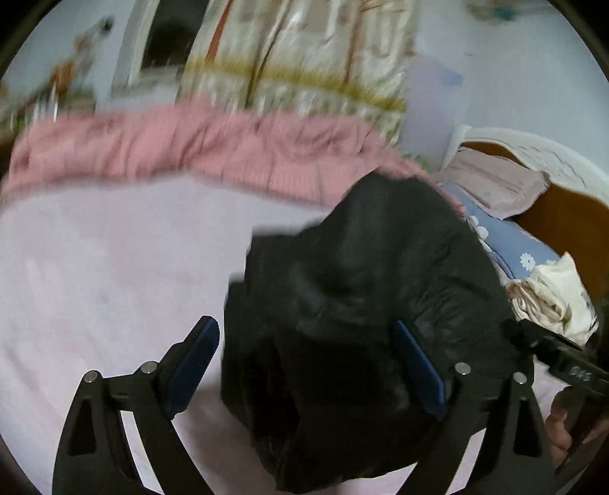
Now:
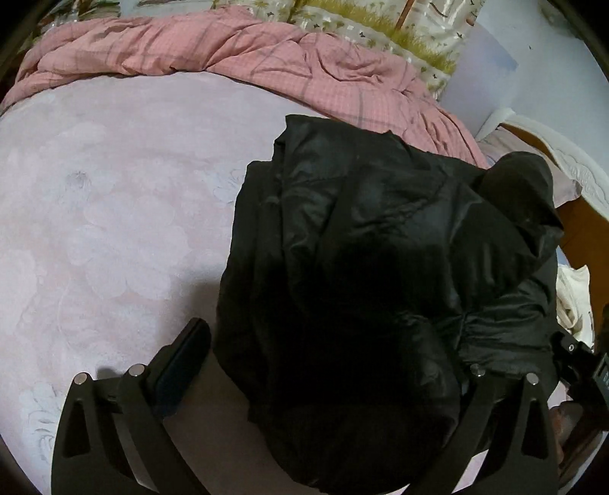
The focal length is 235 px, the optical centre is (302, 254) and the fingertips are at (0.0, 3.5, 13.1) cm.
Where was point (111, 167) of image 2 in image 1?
[126, 287]
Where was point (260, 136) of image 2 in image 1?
[237, 242]
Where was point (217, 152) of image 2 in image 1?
[206, 266]
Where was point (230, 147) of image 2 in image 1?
[215, 260]
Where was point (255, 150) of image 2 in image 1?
[234, 258]
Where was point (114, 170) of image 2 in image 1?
[129, 290]
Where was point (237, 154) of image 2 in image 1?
[222, 266]
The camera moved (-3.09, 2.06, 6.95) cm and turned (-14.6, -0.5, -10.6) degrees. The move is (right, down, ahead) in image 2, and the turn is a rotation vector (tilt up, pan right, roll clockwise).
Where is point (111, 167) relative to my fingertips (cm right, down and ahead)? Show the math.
Same point in image 1: (126, 287)
Lens distortion: too large to triangulate
Depth by eye ≈ 14.0 cm
Right of the camera ≈ -16.4 cm
Down from the camera ≈ -7.4 cm
From the fingertips = (right, down, depth) - fingertips = (-16.4, -7.4, 14.0) - (0.0, 3.5, 13.1) = (-16.4, -10.9, 0.9) cm
Between the fingers? no
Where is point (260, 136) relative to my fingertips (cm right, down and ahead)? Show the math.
Same point in image 1: (237, 242)
Lens distortion: too large to triangulate
Depth by eye ≈ 25.4 cm
Right of the camera ≈ -5.2 cm
Down from the camera ≈ -14.2 cm
From the fingertips = (right, down, depth) - fingertips = (-5.2, -14.2, 25.4) - (0.0, 3.5, 13.1) = (-5.2, -17.7, 12.3) cm
Between the fingers? no
